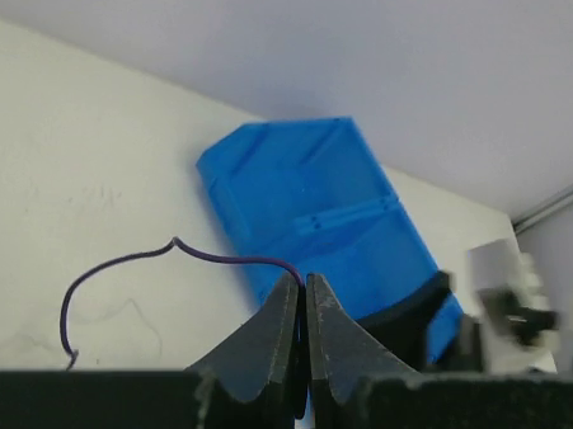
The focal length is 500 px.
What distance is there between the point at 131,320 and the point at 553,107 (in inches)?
28.69

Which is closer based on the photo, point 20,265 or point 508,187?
point 20,265

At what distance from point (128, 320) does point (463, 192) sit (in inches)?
28.54

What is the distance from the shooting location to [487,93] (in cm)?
78.3

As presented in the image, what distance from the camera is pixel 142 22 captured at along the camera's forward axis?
0.67 meters

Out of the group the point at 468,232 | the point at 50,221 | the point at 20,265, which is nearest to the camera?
the point at 20,265

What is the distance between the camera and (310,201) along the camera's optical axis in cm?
77.9

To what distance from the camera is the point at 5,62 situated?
2.071 feet

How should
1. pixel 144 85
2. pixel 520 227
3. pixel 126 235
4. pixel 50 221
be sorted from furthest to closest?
pixel 520 227, pixel 144 85, pixel 126 235, pixel 50 221

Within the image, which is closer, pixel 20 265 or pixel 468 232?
pixel 20 265

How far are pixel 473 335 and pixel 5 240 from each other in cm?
46.9

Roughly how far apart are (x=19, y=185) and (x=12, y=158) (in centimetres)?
3.7

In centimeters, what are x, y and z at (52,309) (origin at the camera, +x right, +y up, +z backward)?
(-23.9, -9.7, -51.6)

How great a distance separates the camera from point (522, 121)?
2.749ft

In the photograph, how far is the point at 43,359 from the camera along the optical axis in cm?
48.8

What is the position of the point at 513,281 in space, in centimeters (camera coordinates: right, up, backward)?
(11.3, -3.3, -24.2)

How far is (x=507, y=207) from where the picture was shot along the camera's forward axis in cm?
106.4

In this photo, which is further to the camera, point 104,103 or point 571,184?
point 571,184

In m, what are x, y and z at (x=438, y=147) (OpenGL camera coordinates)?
(0.276, 0.120, -0.893)

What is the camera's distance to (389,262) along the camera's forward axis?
0.73 m

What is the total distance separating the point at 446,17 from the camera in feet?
2.19

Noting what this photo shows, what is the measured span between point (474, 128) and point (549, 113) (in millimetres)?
125

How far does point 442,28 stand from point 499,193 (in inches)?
18.03
